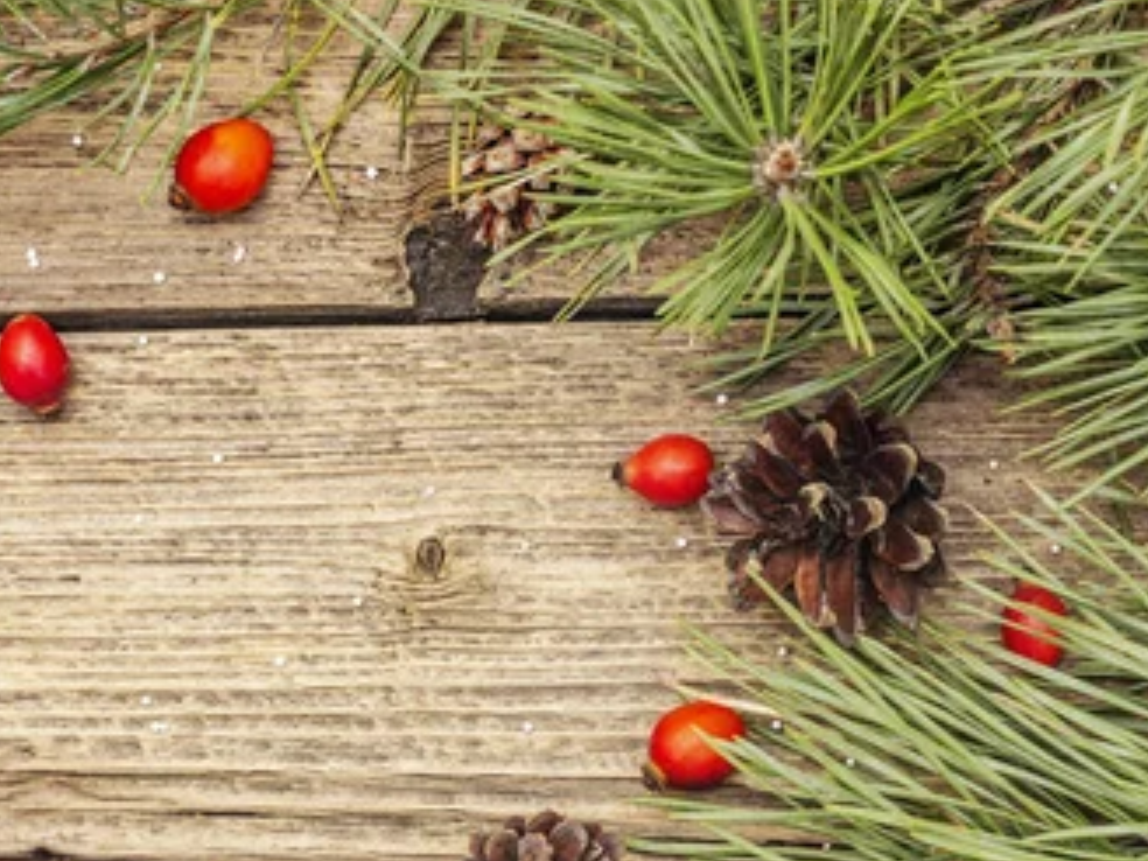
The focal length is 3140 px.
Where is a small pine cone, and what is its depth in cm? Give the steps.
Location: (834, 516)
Edge pixels: (747, 453), (929, 589)
Apparent size = sqrt((929 - 747)^2 + (589 - 453)^2) = 227 px
Real size ≈ 4.2 cm
Distance from the camera = focal length * real size / apparent size = 3140 * 4.2 / 227 = 58.1 cm
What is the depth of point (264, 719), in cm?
61.4
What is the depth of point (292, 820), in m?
0.61
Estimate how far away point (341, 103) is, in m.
0.63
